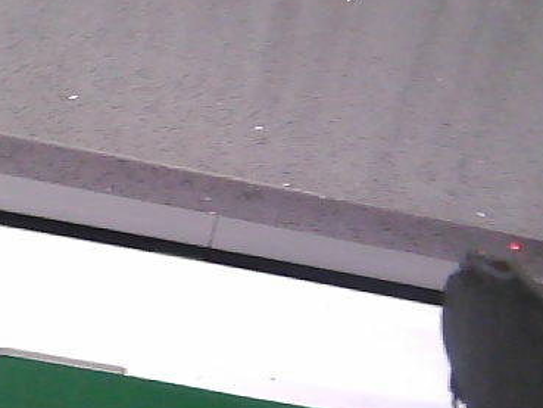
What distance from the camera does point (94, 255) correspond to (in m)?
0.59

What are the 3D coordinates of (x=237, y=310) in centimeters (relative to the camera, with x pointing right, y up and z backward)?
(-2.7, -8.4, -58.7)

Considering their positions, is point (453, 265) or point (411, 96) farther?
point (411, 96)

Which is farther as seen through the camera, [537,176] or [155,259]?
[537,176]

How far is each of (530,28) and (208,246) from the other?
0.59 metres

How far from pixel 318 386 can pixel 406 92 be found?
1.090 feet

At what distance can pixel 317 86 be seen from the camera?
71.4 centimetres

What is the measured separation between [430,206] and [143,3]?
0.39 meters

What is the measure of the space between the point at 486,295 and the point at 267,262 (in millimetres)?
540

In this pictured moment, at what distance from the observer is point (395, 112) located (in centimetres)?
70.7

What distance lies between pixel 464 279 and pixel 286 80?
616mm

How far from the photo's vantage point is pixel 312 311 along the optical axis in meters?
0.61

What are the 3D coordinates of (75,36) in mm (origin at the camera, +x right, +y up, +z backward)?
(-191, 163, -682)

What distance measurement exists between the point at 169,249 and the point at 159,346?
0.11m

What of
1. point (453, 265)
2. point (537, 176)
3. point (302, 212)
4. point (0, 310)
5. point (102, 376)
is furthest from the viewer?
point (537, 176)

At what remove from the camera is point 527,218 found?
61.6 centimetres

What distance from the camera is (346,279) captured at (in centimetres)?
64.6

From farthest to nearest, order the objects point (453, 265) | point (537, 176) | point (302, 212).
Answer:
1. point (537, 176)
2. point (453, 265)
3. point (302, 212)

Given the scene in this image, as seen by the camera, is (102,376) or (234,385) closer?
(102,376)

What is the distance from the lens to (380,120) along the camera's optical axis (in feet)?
2.26

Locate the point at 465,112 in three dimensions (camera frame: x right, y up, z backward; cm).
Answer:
(19.3, 9.2, -73.9)

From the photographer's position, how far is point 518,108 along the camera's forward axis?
0.77 metres

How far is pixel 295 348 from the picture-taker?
22.45 inches
